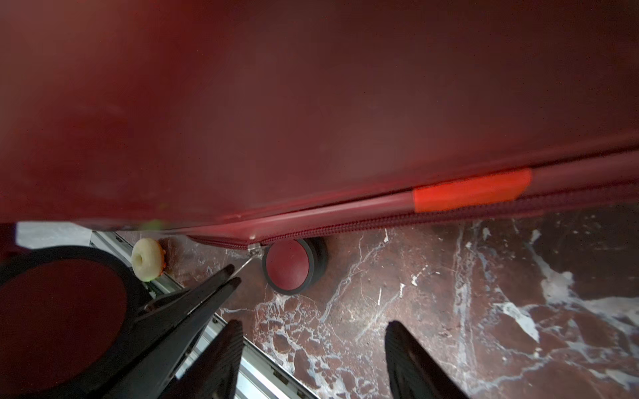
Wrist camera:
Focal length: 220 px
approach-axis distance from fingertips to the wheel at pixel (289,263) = 0.111 m.
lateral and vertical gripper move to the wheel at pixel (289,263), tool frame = Left by 0.024 m, down by 0.064 m.
